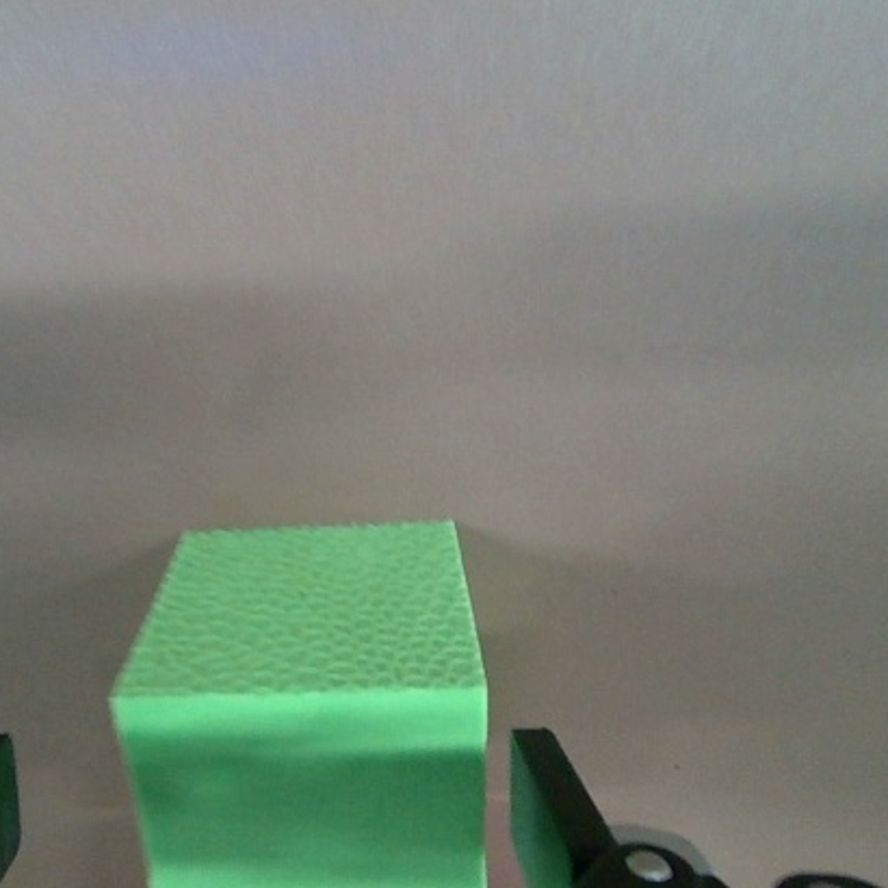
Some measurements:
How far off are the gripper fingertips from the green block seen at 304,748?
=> 3 cm
